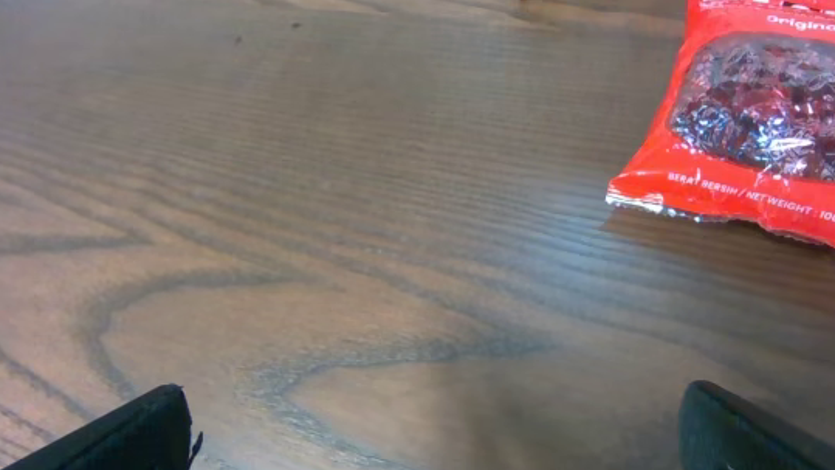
axial distance tip to the red bag at (783,148):
10.7 centimeters
fingertip-to-red bag at (783,148) lateral offset:
Right by 12.9 centimeters
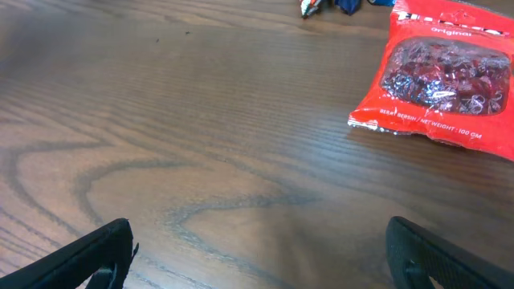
axial distance tip to the red bag at (439,95):
10.7 centimeters
fingertip-to-red bag at (439,95) lateral offset:
Right by 12.9 centimeters
